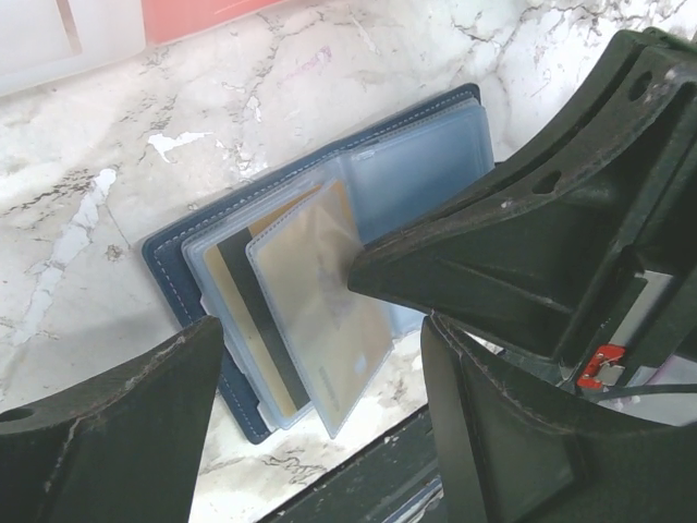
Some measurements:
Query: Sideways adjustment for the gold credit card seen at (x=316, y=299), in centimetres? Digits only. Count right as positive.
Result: -0.4
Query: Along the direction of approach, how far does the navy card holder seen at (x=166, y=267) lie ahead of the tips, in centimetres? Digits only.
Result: 2.0
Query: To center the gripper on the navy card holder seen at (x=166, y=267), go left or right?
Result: left
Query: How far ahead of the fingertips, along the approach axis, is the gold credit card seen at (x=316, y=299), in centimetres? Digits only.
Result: 2.2
